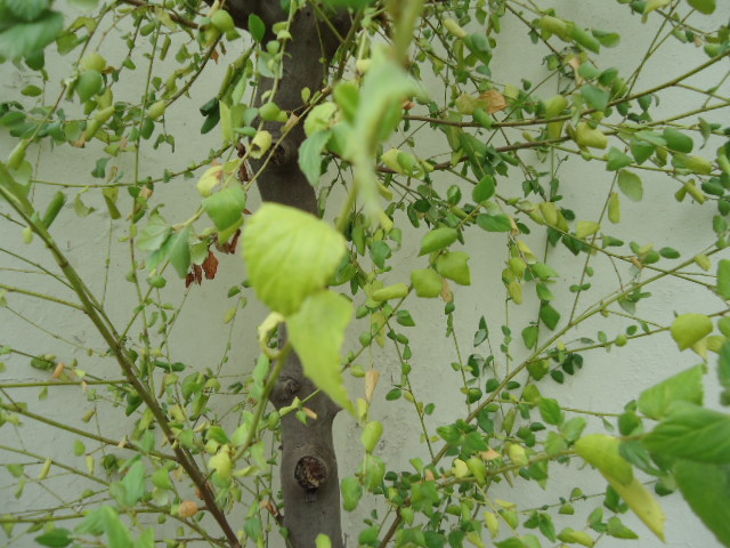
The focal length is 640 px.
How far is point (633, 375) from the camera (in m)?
0.712
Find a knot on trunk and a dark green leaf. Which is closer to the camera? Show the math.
Knot on trunk: at (310, 475), depth ≈ 58.6 cm
Dark green leaf: at (672, 393), depth ≈ 22.9 cm
Compare the depths: 22.9 < 58.6
Answer: dark green leaf
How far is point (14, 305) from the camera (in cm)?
69.4
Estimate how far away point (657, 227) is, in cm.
69.0
